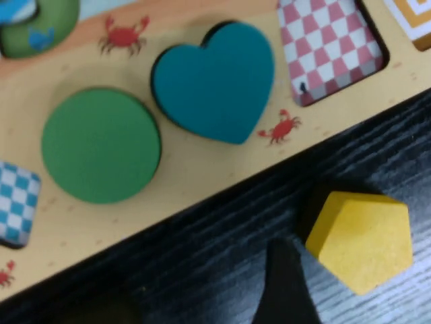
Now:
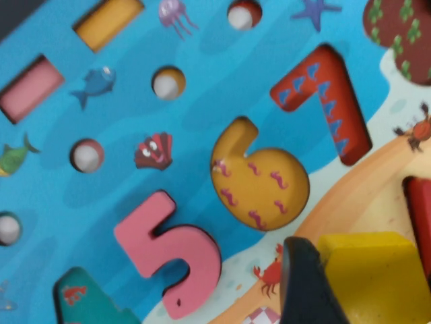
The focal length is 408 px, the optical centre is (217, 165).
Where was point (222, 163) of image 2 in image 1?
out of view
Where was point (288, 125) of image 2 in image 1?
out of view
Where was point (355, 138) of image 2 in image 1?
out of view
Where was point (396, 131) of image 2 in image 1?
out of view
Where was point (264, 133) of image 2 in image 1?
out of view
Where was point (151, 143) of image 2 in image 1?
out of view
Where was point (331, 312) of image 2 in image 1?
on the gripper
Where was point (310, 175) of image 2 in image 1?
out of view
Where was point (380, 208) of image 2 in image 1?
out of view
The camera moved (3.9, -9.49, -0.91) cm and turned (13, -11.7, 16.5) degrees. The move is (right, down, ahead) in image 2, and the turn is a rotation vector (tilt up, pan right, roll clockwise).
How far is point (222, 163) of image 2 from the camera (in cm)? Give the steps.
Same point in image 1: out of view, so can't triangulate
Depth ≈ 13.6 cm
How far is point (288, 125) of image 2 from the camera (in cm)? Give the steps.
Same point in image 1: out of view, so can't triangulate
Depth ≈ 13.4 cm
